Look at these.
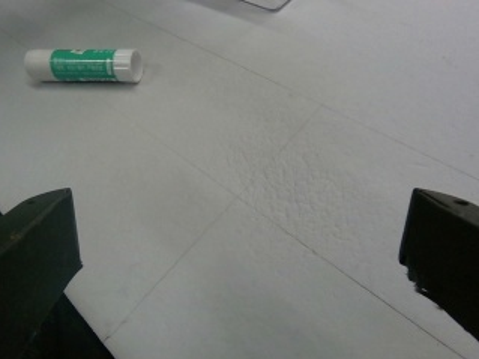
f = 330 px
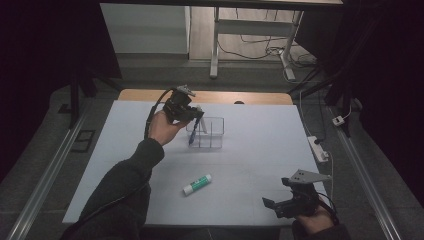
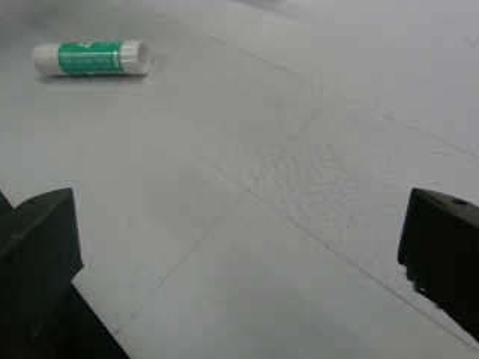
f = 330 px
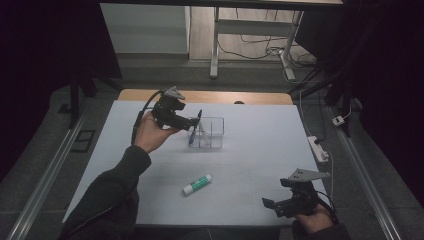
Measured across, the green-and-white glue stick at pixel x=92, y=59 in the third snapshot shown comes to 2.5 cm.
